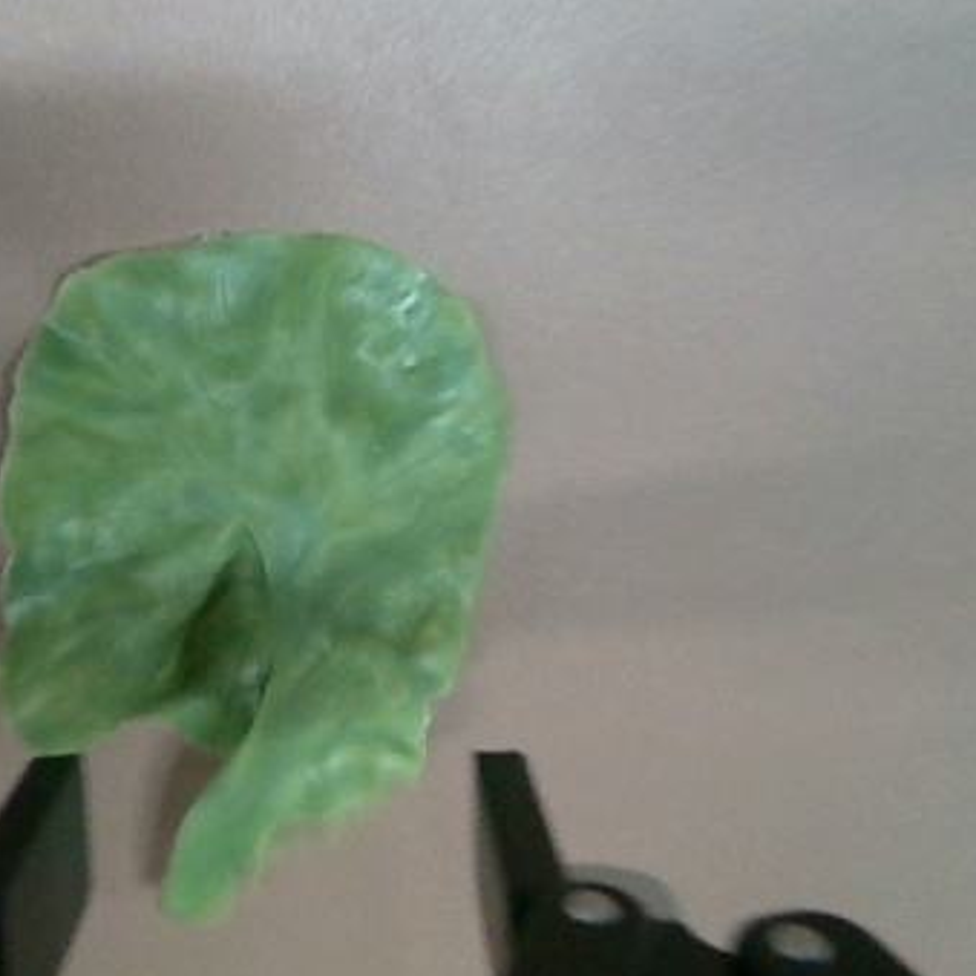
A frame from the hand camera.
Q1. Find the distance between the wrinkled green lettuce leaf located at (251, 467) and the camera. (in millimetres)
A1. 194

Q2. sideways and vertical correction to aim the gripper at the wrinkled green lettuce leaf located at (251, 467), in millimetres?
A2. 6 left and 43 up

